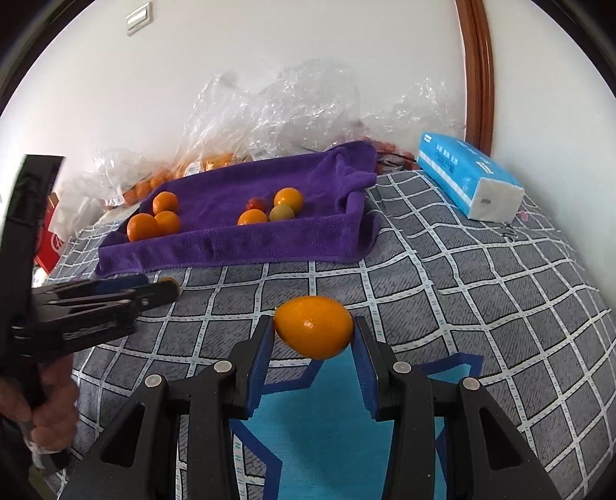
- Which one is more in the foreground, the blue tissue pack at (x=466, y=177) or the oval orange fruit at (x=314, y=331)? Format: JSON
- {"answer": "oval orange fruit"}
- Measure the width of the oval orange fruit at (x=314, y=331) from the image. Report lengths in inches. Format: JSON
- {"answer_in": 1.4}
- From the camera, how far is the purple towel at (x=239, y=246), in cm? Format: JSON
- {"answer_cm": 20.6}
